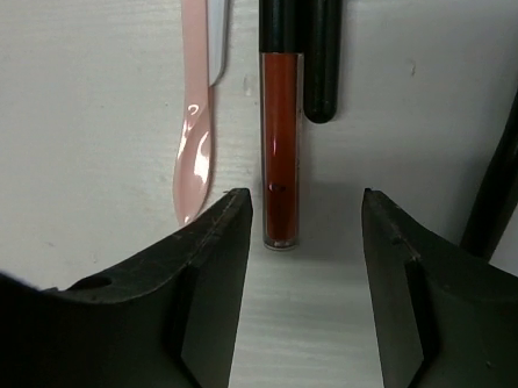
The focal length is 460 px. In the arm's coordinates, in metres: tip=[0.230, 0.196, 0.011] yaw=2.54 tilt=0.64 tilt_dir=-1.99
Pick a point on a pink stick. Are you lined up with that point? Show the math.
Pink stick: at (198, 62)
Going straight down, the gripper lands at: (309, 188)
Offset right in the picture ≈ -0.037 m
Offset up in the picture ≈ 0.044 m
Picture right, in the arm's axes = (cos(yaw), sin(yaw)) = (cos(2.54), sin(2.54)) = (-0.824, 0.566)
Picture up, in the arm's axes = (-sin(yaw), cos(yaw)) = (-0.566, -0.824)
Move = offset right * picture right + offset up * picture up = -0.037 * (-0.824, 0.566) + 0.044 * (-0.566, -0.824) = (0.006, -0.057) m
Target = tip + move = (0.230, 0.196) + (0.006, -0.057) = (0.236, 0.139) m
Distance to move = sqrt(0.006^2 + (-0.057)^2) = 0.057 m
Lined up (within 0.02 m)? 0.057 >= 0.02, so no
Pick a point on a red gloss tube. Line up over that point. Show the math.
Red gloss tube: at (282, 80)
Going straight down, the gripper lands at: (309, 188)
Offset right in the picture ≈ -0.007 m
Offset up in the picture ≈ 0.038 m
Picture right, in the arm's axes = (cos(yaw), sin(yaw)) = (cos(2.54), sin(2.54)) = (-0.824, 0.566)
Picture up, in the arm's axes = (-sin(yaw), cos(yaw)) = (-0.566, -0.824)
Move = offset right * picture right + offset up * picture up = -0.007 * (-0.824, 0.566) + 0.038 * (-0.566, -0.824) = (-0.016, -0.035) m
Target = tip + move = (0.230, 0.196) + (-0.016, -0.035) = (0.214, 0.161) m
Distance to move = sqrt((-0.016)^2 + (-0.035)^2) = 0.038 m
Lined up to begin with (within 0.02 m)? 0.038 >= 0.02, so no
